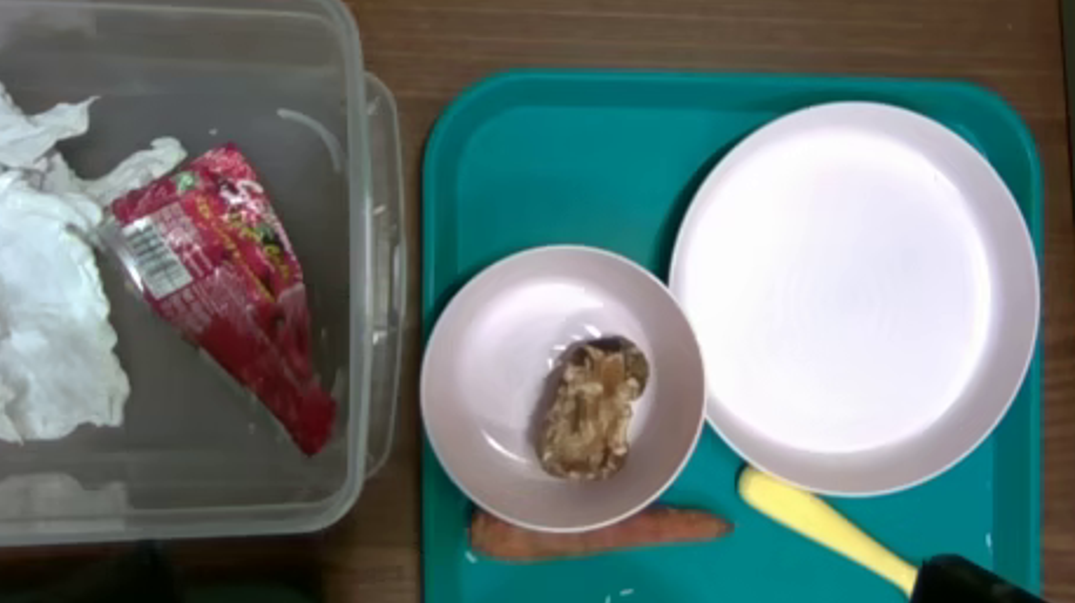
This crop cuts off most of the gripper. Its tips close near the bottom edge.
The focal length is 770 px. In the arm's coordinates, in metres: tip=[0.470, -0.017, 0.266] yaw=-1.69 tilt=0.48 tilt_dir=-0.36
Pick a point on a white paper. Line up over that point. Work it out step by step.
White paper: at (1, 214)
Spot straight below the gripper: (478, 395)
Offset right in the picture ≈ -0.190 m
Offset up in the picture ≈ 0.074 m
Picture right, in the arm's axes = (cos(yaw), sin(yaw)) = (cos(-1.69), sin(-1.69)) = (-0.119, -0.993)
Picture up, in the arm's axes = (-sin(yaw), cos(yaw)) = (0.993, -0.119)
Move = offset right * picture right + offset up * picture up = -0.190 * (-0.119, -0.993) + 0.074 * (0.993, -0.119) = (0.096, 0.180) m
Goal = tip + move = (0.470, -0.017) + (0.096, 0.180) = (0.566, 0.163) m
Distance to move = sqrt(0.096^2 + 0.180^2) = 0.204 m
Already lined up (within 0.02 m)? 0.204 >= 0.02, so no
